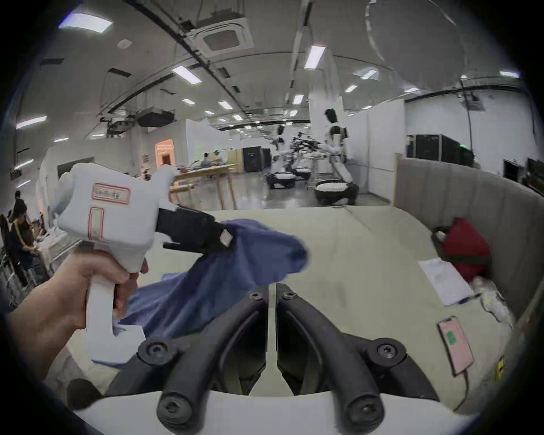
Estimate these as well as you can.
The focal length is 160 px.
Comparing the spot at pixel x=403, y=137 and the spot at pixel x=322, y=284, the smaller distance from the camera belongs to the spot at pixel x=322, y=284.
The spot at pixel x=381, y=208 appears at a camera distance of 35.3 inches.
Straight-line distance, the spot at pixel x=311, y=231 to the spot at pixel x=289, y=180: 123.0 inches.
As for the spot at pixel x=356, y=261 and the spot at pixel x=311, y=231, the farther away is the spot at pixel x=311, y=231.
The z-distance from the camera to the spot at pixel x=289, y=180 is 145.0 inches.
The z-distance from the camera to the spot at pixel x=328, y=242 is 23.8 inches.
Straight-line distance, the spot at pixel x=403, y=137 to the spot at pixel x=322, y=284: 103.7 inches.
